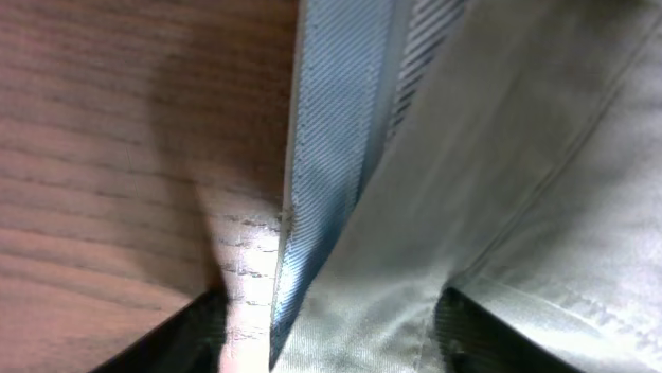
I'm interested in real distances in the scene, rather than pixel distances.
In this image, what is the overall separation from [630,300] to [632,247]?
0.054ft

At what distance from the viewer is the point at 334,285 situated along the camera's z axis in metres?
0.09

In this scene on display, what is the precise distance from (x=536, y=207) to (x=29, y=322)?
13.9 cm

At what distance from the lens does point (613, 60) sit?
0.223 feet

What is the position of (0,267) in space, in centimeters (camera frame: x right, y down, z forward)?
(-8.5, 2.1, 8.8)

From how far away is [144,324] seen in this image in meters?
0.10

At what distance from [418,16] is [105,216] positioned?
8.3 cm

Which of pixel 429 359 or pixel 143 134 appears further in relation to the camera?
pixel 429 359

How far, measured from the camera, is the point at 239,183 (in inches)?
3.12

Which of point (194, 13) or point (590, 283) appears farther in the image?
point (590, 283)

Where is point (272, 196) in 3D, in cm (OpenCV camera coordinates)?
(-1.4, 0.2, 8.1)

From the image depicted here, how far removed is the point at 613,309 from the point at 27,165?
14.8 centimetres

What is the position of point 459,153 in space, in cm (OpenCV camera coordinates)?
(2.8, -0.7, 7.6)

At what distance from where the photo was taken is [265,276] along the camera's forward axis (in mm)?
91

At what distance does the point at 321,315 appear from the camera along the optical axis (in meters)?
0.10

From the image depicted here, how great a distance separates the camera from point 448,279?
8.9 centimetres

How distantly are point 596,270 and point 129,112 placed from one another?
0.12 meters

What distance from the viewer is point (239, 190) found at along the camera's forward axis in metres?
0.08

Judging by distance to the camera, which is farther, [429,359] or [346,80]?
[429,359]

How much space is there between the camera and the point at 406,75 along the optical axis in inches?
2.71

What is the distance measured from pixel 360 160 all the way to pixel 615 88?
0.05 meters
